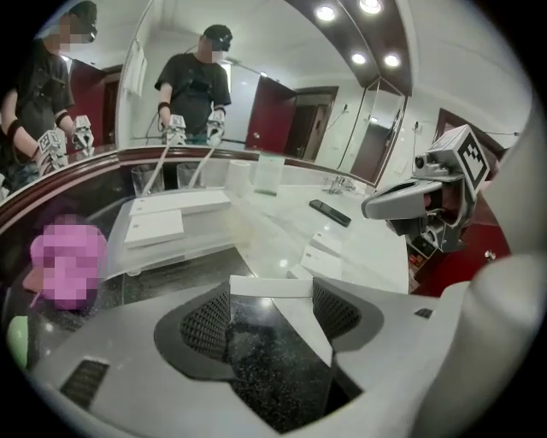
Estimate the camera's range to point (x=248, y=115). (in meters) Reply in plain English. Looking through the camera, point (x=248, y=115) is about 1.508 meters away.
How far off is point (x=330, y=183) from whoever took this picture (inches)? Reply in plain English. Along the camera's viewing axis, point (x=330, y=183) is 35.6 inches out.
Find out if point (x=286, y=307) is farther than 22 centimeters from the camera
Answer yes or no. no
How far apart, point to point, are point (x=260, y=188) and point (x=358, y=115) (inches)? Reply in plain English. The distance of point (x=260, y=188) from point (x=358, y=115) is about 61.9 inches.
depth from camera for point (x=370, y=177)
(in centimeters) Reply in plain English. The distance from the camera to point (x=370, y=177) is 115.4 centimeters.
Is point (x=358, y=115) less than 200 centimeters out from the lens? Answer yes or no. yes
